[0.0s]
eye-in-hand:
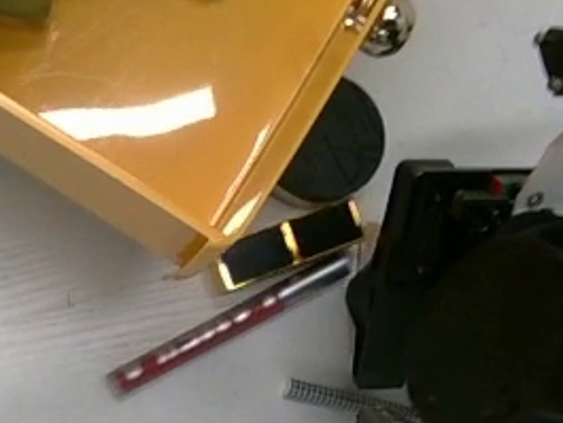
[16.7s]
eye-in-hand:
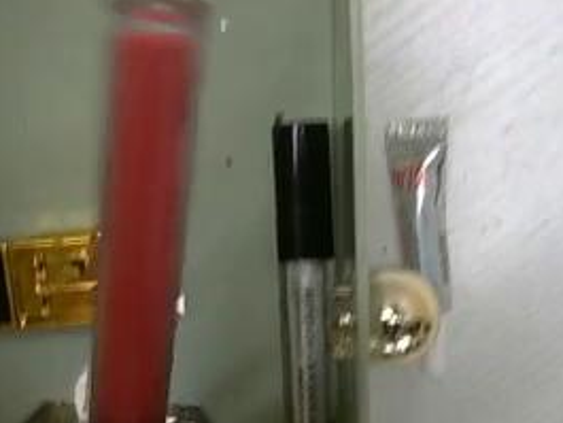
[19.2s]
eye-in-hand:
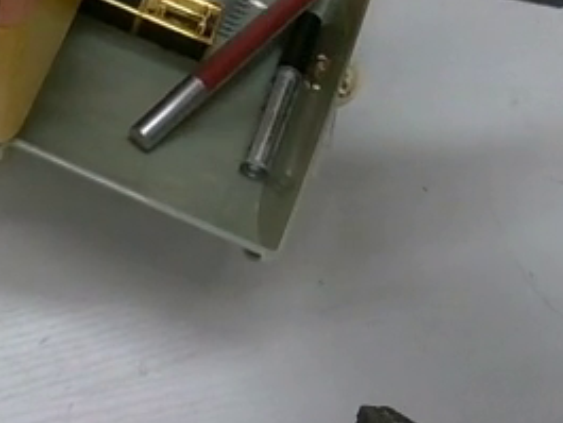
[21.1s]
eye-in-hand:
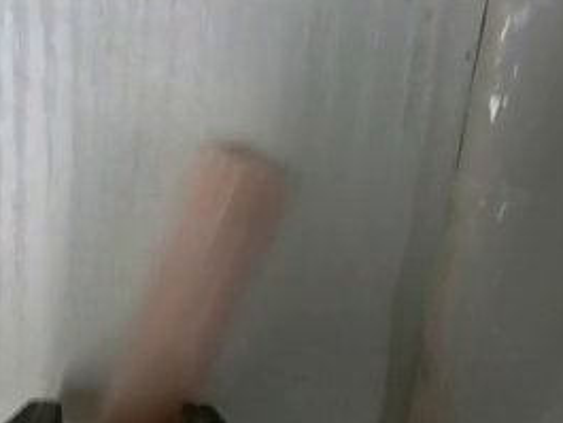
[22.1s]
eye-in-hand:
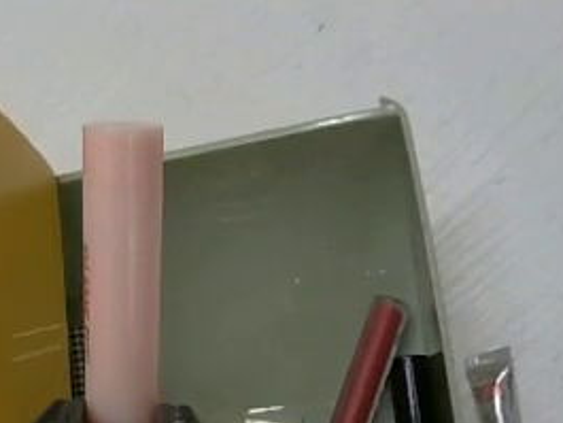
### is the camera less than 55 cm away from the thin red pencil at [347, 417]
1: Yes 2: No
1

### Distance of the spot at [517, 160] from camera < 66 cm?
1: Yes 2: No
1

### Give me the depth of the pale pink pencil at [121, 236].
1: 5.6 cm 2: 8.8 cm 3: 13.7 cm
3

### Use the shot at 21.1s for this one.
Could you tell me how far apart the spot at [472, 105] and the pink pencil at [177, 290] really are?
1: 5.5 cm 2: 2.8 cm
1

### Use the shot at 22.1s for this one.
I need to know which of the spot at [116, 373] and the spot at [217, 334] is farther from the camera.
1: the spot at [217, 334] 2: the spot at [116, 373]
1

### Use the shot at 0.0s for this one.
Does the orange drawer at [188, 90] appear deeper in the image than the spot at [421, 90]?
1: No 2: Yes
1

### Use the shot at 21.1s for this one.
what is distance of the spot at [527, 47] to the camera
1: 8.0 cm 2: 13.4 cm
2

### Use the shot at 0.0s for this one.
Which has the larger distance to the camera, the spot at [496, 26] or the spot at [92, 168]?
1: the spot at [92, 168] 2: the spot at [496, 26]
2

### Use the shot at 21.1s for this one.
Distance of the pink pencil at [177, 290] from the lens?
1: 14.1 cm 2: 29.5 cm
1

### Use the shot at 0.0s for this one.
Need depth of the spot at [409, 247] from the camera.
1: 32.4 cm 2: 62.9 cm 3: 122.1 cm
1

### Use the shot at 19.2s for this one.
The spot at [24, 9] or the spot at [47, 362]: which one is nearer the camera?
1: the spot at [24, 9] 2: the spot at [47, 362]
1

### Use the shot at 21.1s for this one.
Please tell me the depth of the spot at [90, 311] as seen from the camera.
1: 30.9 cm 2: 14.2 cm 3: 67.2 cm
2

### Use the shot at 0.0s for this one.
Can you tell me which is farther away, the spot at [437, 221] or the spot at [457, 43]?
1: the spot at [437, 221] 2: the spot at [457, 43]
2

